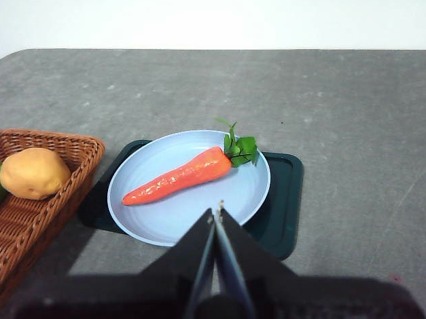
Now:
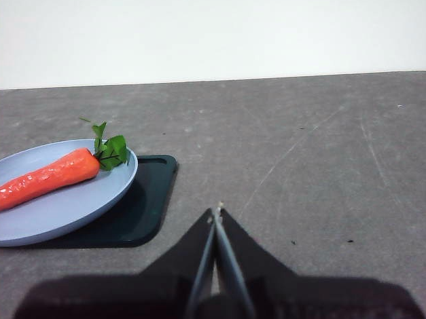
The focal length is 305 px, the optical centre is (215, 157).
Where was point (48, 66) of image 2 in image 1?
[159, 28]
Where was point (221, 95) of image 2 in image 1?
[340, 72]
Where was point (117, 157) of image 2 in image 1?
[245, 156]
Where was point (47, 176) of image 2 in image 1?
[188, 175]
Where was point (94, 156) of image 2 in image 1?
[225, 155]
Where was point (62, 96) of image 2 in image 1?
[173, 62]
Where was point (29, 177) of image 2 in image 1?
[173, 176]
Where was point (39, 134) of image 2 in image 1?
[160, 110]
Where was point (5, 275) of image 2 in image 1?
hidden
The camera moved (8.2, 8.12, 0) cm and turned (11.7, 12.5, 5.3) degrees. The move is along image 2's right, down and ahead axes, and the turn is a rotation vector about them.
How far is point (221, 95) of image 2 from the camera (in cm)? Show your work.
Match in image 1: (340, 72)
Lens distortion: small
Corrected for the turn = (340, 72) rotated by (-11.7, -12.5, -5.3) degrees = (260, 132)
Shift in x = 260 - 221 = 39 px
Pixels from centre = 260 - 215 = 45 px
Depth = (focal length · move right - pixels from centre · move ahead) / shift = (305 · 8.2 - 45 · 0) / 39 = (2501 - 0) / 39 = 2501 / 39 = 64.1 cm
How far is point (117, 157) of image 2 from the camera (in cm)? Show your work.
Match in image 1: (245, 156)
Lens distortion: small
Corrected for the turn = (245, 156) rotated by (-11.7, -12.5, -5.3) degrees = (181, 220)
Shift in x = 181 - 117 = 64 px
Pixels from centre = 181 - 215 = -34 px
Depth = (focal length · move right - pixels from centre · move ahead) / shift = (305 · 8.2 - (-34) · 0) / 64 = (2501 - 0) / 64 = 2501 / 64 = 39.1 cm
